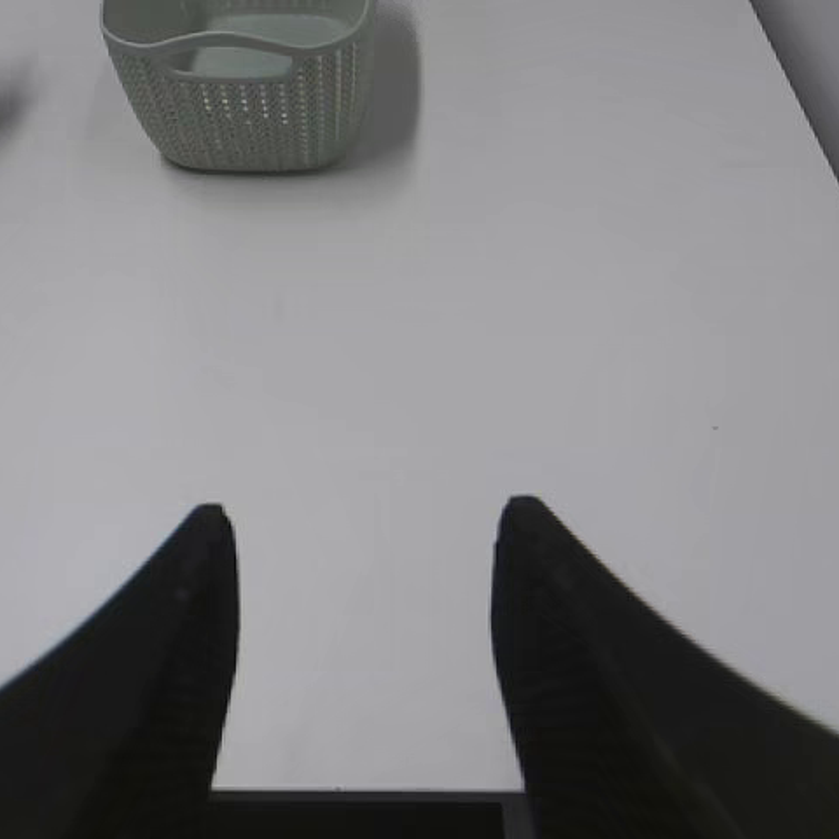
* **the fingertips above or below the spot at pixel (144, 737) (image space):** Above.
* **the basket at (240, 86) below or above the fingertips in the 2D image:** Above.
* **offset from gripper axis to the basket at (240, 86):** Left 0.061 metres / up 0.030 metres.
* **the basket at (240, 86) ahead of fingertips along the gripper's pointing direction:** 0.383 metres.
